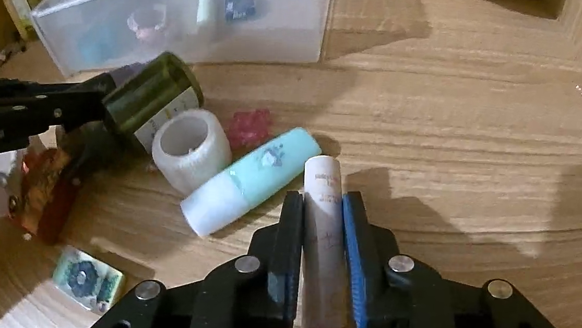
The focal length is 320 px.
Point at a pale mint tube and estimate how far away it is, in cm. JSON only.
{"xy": [265, 171], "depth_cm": 14.4}
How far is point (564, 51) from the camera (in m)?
0.207
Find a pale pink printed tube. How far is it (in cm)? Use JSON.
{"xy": [325, 274], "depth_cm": 9.7}
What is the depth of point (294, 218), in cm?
10.1
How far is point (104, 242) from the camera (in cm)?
13.5
